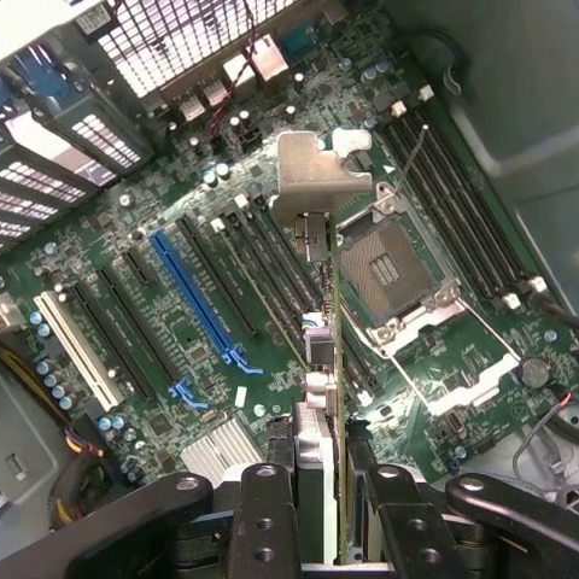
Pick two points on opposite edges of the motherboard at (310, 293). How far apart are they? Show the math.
True size ≈ 30.4 cm
Opposite edges: (103, 432), (483, 178)
Apparent size = √((483 − 103)² + (432 − 178)²) = 457 px
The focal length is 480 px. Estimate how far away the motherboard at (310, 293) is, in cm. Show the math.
Distance from the camera = focal length × true size ÷ apparent size = 480 × 30.4 ÷ 457 = 31.9 cm
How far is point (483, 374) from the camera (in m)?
0.275
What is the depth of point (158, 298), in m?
0.314
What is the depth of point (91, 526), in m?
0.086
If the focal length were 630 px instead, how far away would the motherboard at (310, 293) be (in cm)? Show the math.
Distance from the camera = focal length × true size ÷ apparent size = 630 × 30.4 ÷ 457 = 41.9 cm
